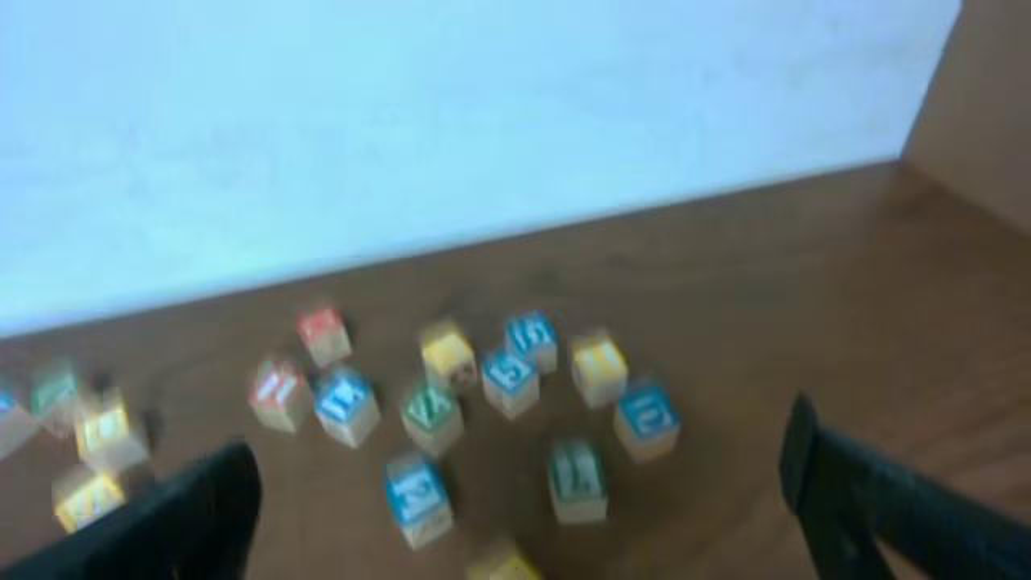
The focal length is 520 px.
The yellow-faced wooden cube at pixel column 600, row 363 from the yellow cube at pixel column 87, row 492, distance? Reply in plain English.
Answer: About 340 millimetres, straight-line.
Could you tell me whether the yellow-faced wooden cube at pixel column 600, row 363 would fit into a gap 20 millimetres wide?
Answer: No.
